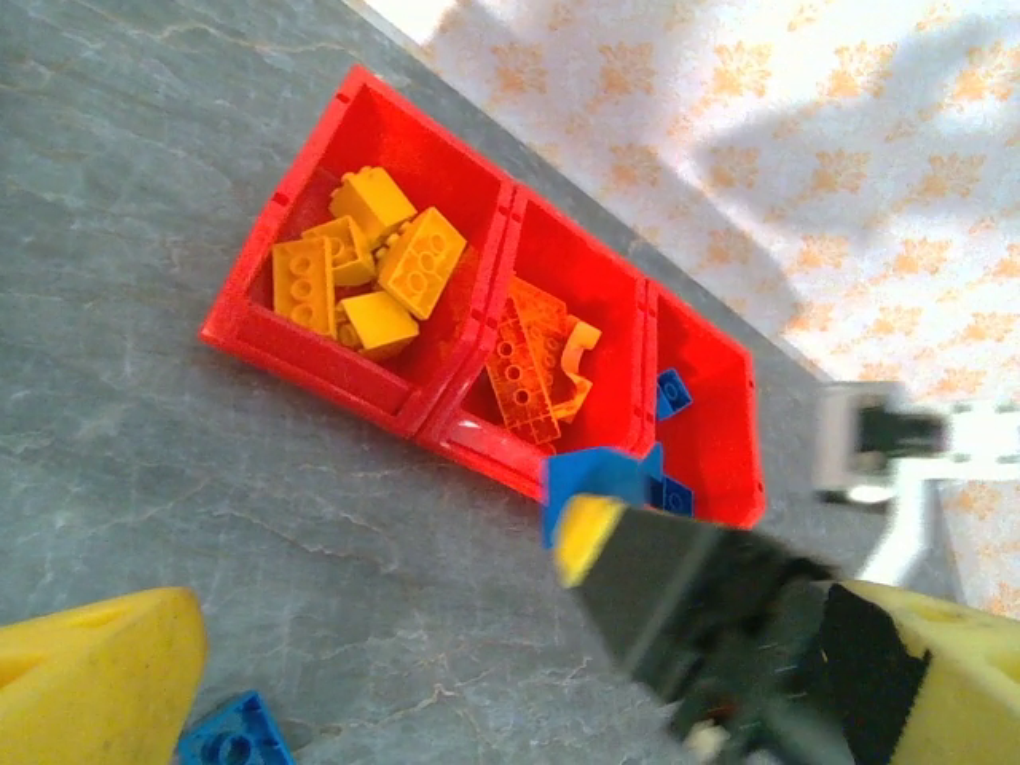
If x were measured leftward from the right edge, which of the blue block at (239, 733) and the image centre would have the higher x, the object or the centre?
The object
If a laser pointer held at the orange lego at (419, 255) put its dot on the blue block at (239, 733), in which direction across the image was it shining, left or right?
Left
Reading the photo as a north-up map, which of the orange lego at (419, 255) or the blue block at (239, 733) would you reach first when walking in from its southern edge?
The blue block
